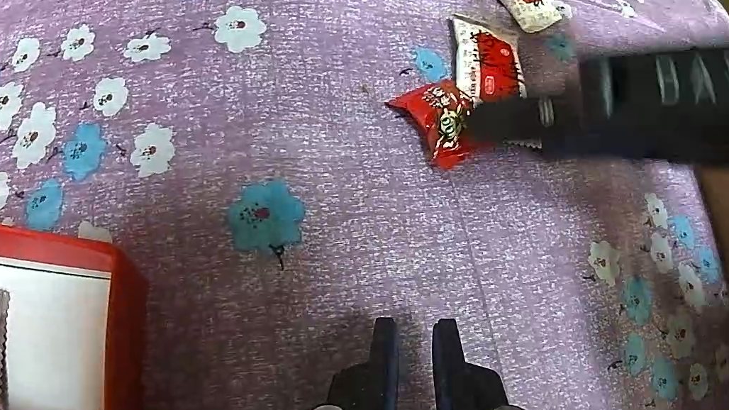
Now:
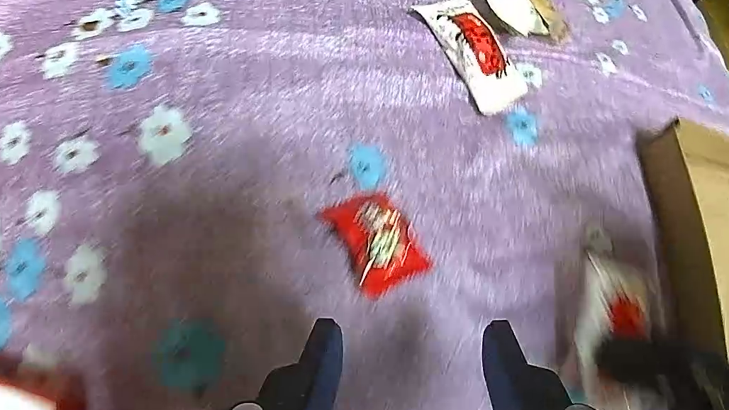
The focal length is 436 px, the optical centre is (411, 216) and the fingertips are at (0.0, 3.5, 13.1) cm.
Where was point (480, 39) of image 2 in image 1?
out of view
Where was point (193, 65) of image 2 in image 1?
out of view
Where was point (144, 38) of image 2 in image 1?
out of view
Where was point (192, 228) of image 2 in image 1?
[269, 105]
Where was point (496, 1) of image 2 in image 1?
out of view
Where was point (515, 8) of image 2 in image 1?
out of view
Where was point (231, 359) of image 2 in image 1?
[310, 222]
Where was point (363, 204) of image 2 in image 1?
[431, 87]
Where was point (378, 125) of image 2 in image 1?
[436, 34]
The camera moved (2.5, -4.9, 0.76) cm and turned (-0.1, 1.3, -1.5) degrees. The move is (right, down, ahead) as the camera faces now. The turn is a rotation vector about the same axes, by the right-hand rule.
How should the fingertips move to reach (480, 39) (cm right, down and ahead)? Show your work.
In image 1: out of view, so can't triangulate
Depth by eye ≈ 21.6 cm
Right of the camera ≈ 3.7 cm
Down from the camera ≈ -9.4 cm
Offset = (right, down, depth) − fingertips = (3.7, -9.4, 21.6) − (0.0, 3.5, 13.1) = (3.7, -12.9, 8.5) cm
Is that point where the fingertips would close? no
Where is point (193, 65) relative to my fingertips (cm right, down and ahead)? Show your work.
In image 1: out of view, so can't triangulate
Depth by eye ≈ 16.9 cm
Right of the camera ≈ -9.7 cm
Down from the camera ≈ -6.7 cm
Offset = (right, down, depth) − fingertips = (-9.7, -6.7, 16.9) − (0.0, 3.5, 13.1) = (-9.7, -10.2, 3.8) cm
Is that point where the fingertips would close? no
